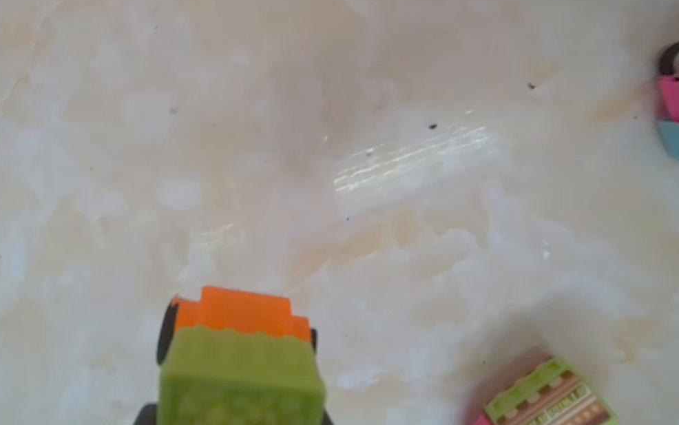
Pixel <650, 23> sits 17.9 centimeters from the camera.
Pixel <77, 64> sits 16.4 centimeters from the camera.
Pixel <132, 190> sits 17.1 centimeters from the camera.
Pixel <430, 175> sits 17.9 centimeters from the camera.
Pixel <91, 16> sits 16.2 centimeters from the camera.
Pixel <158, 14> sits 16.4 centimeters from the camera.
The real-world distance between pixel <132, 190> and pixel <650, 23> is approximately 19.1 centimeters.
